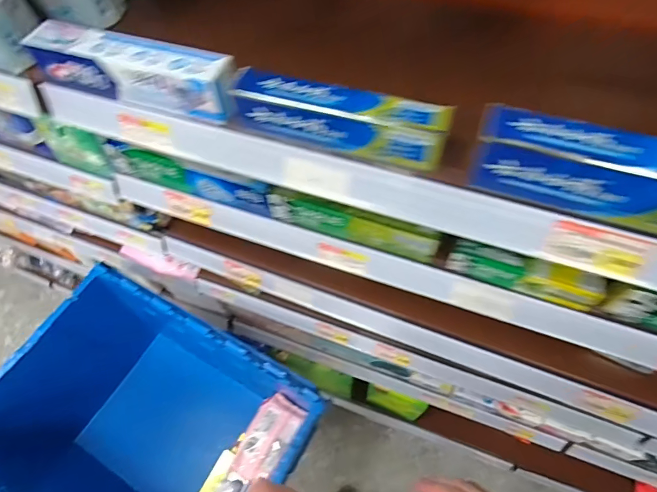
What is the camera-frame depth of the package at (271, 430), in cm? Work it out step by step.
Edges: (283, 393), (230, 480)
True size parallel to the image plane: about 20.4 cm
Apparent size = sqrt((283 - 230)^2 + (480 - 393)^2) = 102 px
Focal length: about 390 px
Depth = focal length * true size / apparent size = 390 * 20.4 / 102 = 78.0 cm
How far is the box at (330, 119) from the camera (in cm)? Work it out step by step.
Edges: (233, 98), (445, 140)
True size parallel to the image plane: about 18.6 cm
Apparent size = sqrt((445 - 233)^2 + (140 - 98)^2) = 216 px
Depth = focal length * true size / apparent size = 390 * 18.6 / 216 = 33.6 cm
